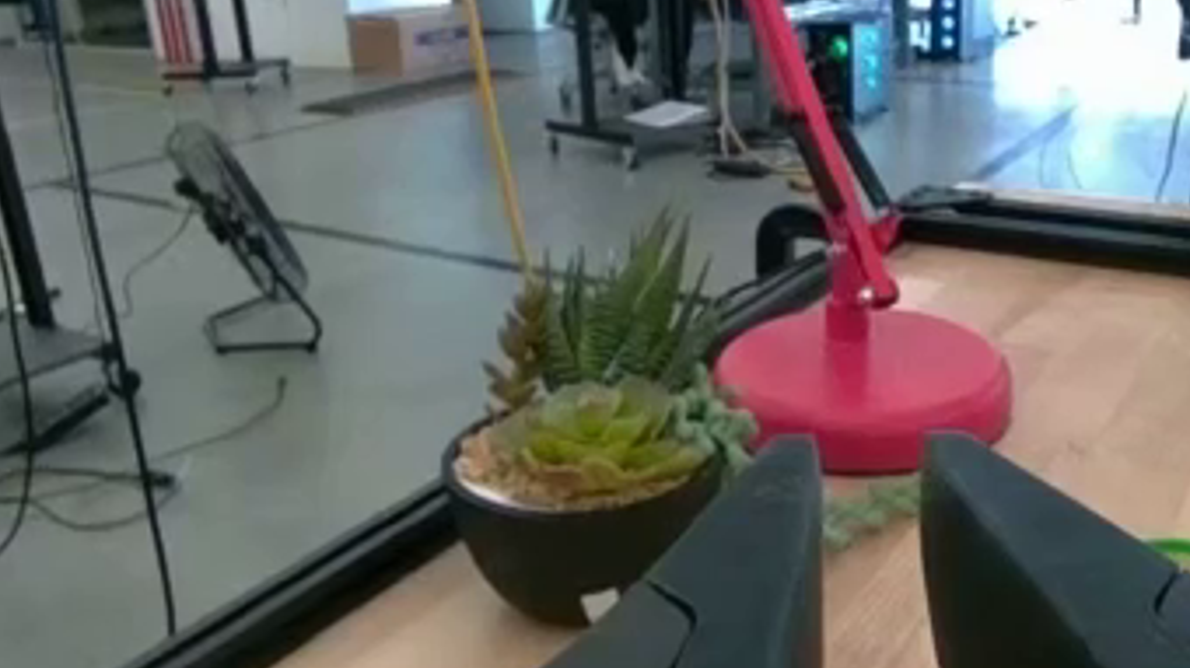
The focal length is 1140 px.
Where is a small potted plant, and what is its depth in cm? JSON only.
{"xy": [603, 449], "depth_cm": 38.1}
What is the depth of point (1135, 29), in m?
4.47
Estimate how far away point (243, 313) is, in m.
2.76
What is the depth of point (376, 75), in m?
5.27
